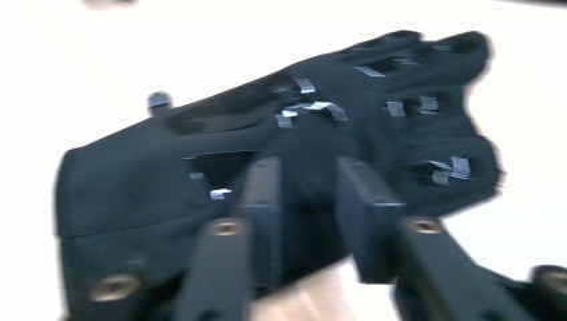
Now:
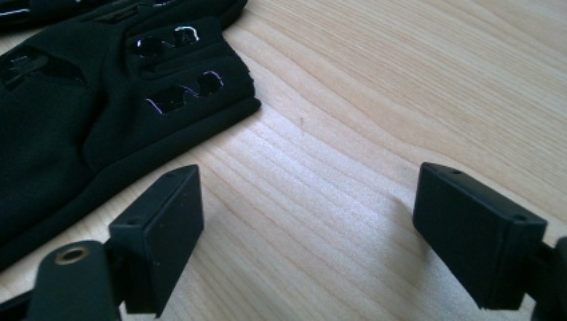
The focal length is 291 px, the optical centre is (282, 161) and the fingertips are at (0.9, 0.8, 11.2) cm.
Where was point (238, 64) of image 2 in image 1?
[488, 151]
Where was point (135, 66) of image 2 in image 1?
[392, 126]
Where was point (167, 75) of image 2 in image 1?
[425, 146]
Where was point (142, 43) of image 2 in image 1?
[397, 103]
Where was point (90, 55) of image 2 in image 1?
[351, 102]
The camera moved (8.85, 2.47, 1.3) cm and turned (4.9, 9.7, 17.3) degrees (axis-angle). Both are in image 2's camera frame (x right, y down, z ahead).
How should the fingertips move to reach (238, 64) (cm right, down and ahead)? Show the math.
Same point in image 1: (488, 151)
Lens distortion: small
With the camera's turn undone = (488, 151) rotated by (-4.9, -9.7, -17.3) degrees = (414, 127)
Parallax in x = 414 - 238 = 176 px
Pixels from centre = 414 - 282 = 132 px
Depth = (focal length * move right - pixels from centre * move ahead) / parallax = (291 * 8.85 - 132 * 1.3) / 176 = (2575.35 - 171.6) / 176 = 2403.75 / 176 = 13.7 cm
Right of the camera = (x - centre x) * depth / focal length = (238 - 282) * 13.7 / 291 = -2.1 cm
Down from the camera = (y - centre y) * depth / focal length = (64 - 161) * 13.7 / 291 = -4.6 cm
From the fingertips = (right, down, depth) - fingertips = (-2.1, -4.6, 13.7) - (0.9, 0.8, 11.2) = (-3.0, -5.4, 2.5) cm
Between the fingers? no
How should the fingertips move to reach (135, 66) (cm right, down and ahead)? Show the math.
Same point in image 1: (392, 126)
Lens distortion: small
With the camera's turn undone = (392, 126) rotated by (-4.9, -9.7, -17.3) degrees = (328, 129)
Parallax in x = 328 - 135 = 193 px
Pixels from centre = 328 - 282 = 46 px
Depth = (focal length * move right - pixels from centre * move ahead) / parallax = (291 * 8.85 - 46 * 1.3) / 193 = (2575.35 - 59.8) / 193 = 2515.55 / 193 = 13.0 cm
Right of the camera = (x - centre x) * depth / focal length = (135 - 282) * 13.0 / 291 = -6.6 cm
Down from the camera = (y - centre y) * depth / focal length = (66 - 161) * 13.0 / 291 = -4.2 cm
From the fingertips = (right, down, depth) - fingertips = (-6.6, -4.2, 13.0) - (0.9, 0.8, 11.2) = (-7.5, -5.0, 1.8) cm
Between the fingers? no
